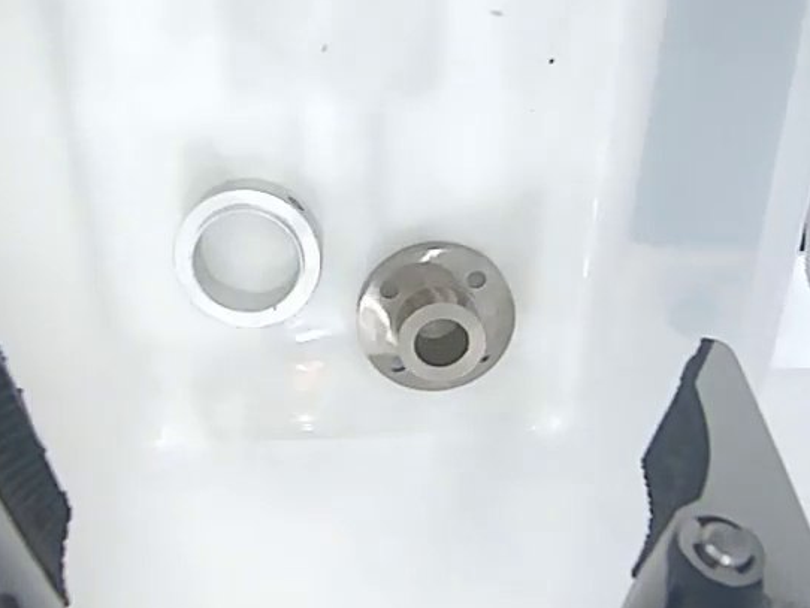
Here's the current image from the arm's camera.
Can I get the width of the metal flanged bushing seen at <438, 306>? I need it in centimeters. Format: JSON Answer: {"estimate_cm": 5.5}
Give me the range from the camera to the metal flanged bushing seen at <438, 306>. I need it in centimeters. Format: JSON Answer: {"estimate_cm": 23.6}
